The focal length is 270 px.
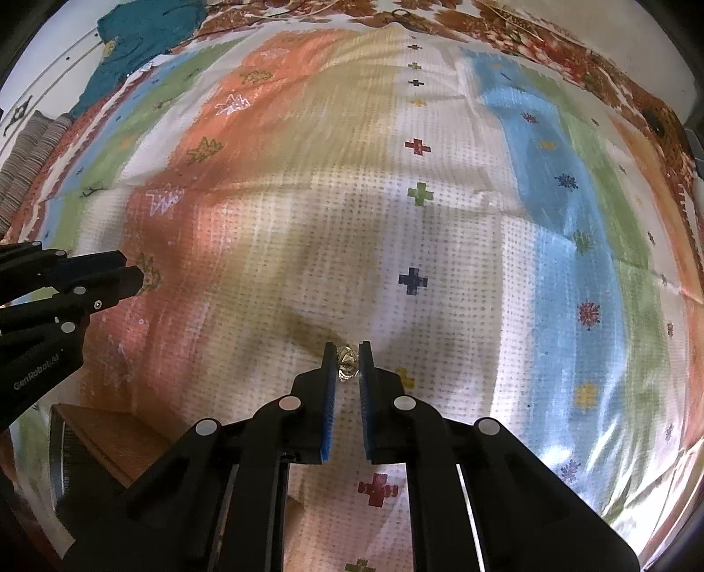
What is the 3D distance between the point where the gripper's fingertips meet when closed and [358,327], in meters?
0.021

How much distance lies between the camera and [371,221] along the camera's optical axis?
16.2 centimetres

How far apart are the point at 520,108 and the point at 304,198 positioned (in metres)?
0.282

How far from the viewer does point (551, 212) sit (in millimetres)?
163

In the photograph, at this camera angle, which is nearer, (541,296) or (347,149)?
(541,296)

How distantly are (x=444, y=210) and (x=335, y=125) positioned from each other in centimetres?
11.7

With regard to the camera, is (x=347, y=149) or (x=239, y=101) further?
(x=239, y=101)

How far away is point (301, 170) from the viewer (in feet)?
0.570

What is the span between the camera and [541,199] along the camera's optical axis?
0.550 ft

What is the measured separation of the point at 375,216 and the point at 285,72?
24.4cm

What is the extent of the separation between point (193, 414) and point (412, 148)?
234mm

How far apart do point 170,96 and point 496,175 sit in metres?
0.414

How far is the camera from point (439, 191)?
16.4 cm

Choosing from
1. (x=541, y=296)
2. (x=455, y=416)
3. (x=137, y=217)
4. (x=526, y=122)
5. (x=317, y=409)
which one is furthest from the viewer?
(x=526, y=122)

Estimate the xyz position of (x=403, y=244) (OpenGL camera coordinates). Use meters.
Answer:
(0.031, 0.026, -0.156)

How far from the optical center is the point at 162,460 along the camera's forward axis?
4.8cm

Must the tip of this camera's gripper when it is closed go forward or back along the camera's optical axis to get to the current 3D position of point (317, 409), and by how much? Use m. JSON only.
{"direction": "back", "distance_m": 0.052}

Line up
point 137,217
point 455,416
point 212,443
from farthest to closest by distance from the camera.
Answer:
point 137,217 > point 455,416 > point 212,443

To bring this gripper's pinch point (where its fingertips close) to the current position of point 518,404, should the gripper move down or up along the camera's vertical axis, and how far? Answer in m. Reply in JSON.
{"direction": "down", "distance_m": 0.030}

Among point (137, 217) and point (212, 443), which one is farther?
point (137, 217)

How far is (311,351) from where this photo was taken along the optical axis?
140 mm

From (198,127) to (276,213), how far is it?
0.165m

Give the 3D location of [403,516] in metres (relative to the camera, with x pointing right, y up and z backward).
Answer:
(0.027, -0.119, -0.102)

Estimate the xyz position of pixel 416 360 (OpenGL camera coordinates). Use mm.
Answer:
(33, -37, -135)

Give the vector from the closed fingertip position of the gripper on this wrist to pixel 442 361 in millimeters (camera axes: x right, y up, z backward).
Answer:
(47, -2, -4)

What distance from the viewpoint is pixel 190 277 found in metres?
0.156

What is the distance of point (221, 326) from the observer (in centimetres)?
14.6
